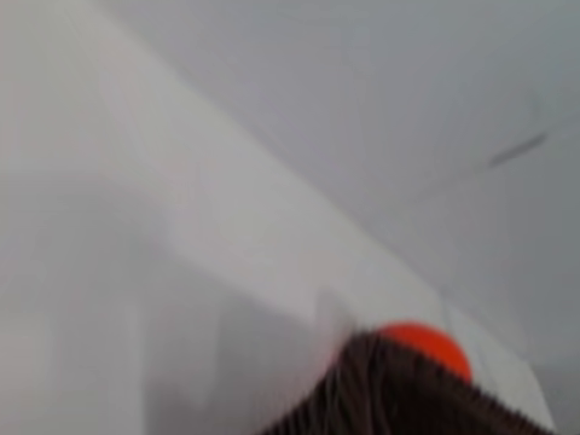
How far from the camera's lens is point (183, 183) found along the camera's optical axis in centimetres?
38.5

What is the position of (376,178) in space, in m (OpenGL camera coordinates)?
(0.060, 0.027, -0.518)

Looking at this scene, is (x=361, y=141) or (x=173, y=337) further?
(x=361, y=141)

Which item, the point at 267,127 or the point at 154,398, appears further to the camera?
the point at 267,127

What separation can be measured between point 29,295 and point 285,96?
0.235 meters

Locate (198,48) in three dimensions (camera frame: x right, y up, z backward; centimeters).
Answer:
(-5.3, 9.8, -42.4)

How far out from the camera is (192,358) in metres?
0.321

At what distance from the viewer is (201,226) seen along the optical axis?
1.239 ft

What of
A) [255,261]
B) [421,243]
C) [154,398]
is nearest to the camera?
[154,398]

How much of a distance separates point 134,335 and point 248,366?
0.243 ft

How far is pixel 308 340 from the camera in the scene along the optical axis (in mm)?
425

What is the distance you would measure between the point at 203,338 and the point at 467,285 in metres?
0.370

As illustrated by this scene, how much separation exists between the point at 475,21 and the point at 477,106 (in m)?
0.068

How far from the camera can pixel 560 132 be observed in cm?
50.0

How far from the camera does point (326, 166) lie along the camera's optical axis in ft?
1.660

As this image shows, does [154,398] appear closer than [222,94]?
Yes

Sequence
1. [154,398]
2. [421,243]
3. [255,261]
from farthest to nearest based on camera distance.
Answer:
1. [421,243]
2. [255,261]
3. [154,398]

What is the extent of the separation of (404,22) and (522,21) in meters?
0.068

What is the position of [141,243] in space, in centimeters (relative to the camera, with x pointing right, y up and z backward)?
(-6.7, -1.2, -33.2)

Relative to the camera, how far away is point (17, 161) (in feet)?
0.960

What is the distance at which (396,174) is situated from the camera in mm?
515

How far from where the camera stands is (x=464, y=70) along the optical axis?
17.44 inches

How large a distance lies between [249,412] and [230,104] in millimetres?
200
